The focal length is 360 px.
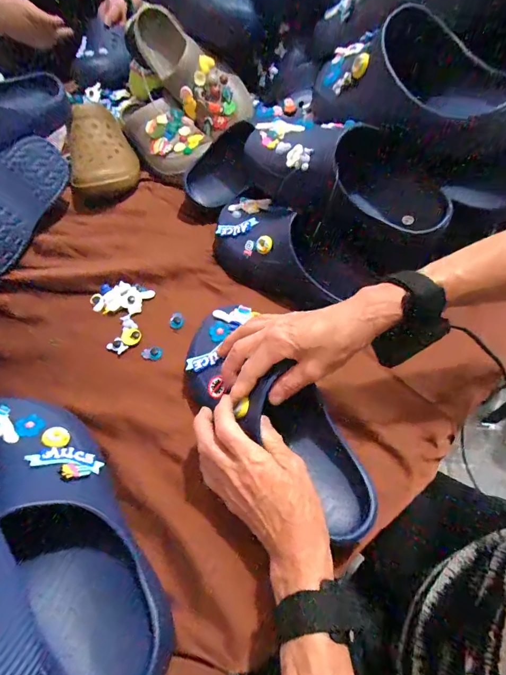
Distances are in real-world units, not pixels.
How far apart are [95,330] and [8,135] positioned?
338 millimetres

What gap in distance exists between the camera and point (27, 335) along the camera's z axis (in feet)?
1.616

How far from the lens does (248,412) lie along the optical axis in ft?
1.145

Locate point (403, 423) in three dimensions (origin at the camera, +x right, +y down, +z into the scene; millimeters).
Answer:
(170, 98, 408)

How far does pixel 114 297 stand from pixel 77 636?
1.222 ft

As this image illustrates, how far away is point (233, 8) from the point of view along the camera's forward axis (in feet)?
2.016

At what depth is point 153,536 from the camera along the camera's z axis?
35.2 cm

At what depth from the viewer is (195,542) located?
14.07 inches

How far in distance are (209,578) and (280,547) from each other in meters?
0.100

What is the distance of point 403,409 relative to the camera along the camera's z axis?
1.386ft

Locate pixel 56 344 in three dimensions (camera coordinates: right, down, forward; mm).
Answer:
(-264, 9, 484)

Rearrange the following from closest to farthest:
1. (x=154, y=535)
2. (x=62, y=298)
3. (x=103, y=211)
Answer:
(x=154, y=535), (x=62, y=298), (x=103, y=211)

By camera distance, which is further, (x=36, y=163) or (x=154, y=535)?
(x=36, y=163)

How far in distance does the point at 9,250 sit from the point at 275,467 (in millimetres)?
513

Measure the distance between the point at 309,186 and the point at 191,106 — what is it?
34.9 cm

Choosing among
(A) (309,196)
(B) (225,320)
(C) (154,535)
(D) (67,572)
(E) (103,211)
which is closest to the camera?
(D) (67,572)

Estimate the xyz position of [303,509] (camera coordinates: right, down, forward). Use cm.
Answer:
(4.1, 14.1, 29.3)

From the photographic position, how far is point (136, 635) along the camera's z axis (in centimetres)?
29.6

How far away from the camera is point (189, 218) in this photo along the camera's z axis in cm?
60.2

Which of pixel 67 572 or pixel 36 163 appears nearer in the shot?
pixel 67 572

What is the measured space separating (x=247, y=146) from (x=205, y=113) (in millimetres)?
220

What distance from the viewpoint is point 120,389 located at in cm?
44.5
